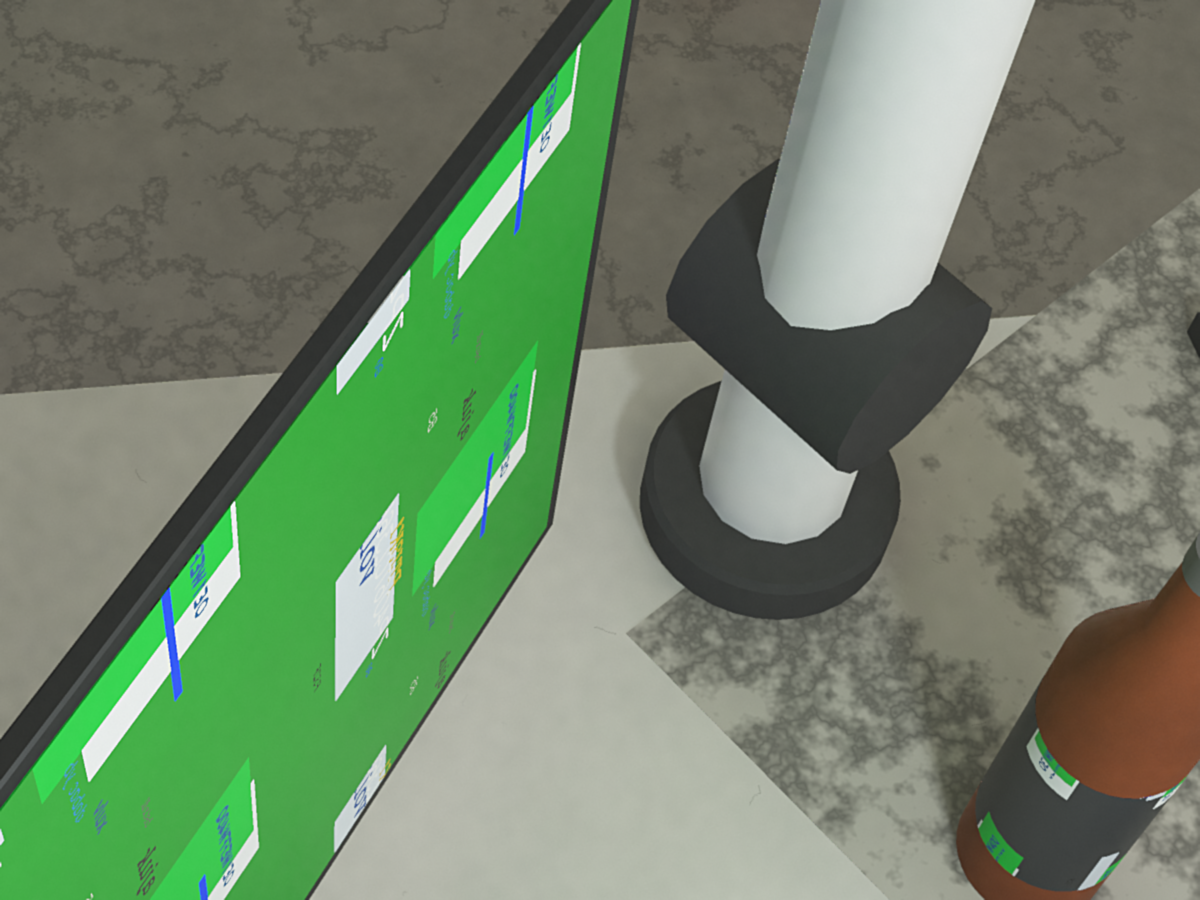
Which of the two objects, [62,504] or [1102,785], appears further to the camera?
[62,504]

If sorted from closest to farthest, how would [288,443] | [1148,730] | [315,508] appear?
[288,443] → [315,508] → [1148,730]

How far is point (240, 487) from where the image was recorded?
59.6 cm

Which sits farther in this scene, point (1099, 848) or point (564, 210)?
point (1099, 848)

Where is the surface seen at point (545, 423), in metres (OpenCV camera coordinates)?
(-0.022, -0.011, 0.910)

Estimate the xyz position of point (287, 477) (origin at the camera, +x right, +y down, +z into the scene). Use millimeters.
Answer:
(-89, 8, 628)

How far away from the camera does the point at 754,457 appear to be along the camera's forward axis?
3.625 ft

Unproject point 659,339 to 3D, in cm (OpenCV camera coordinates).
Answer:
(6.3, -11.7, 233.5)

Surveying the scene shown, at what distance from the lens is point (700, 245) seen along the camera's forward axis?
1030 mm

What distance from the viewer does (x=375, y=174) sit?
7.928ft

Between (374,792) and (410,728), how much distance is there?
0.101 feet

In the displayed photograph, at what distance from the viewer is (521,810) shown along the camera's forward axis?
1102 millimetres

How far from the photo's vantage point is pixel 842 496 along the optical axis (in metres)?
1.147

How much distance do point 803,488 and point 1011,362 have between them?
0.750 ft

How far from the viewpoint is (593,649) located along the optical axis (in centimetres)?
115.5

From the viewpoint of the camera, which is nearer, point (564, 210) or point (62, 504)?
point (564, 210)

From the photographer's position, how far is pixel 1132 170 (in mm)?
2533

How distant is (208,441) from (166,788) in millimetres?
556

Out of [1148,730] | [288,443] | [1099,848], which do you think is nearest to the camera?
[288,443]

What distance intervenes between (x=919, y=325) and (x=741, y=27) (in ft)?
5.439

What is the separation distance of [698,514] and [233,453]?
591 mm

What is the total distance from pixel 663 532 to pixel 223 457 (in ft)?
1.926

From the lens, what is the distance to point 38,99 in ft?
7.955
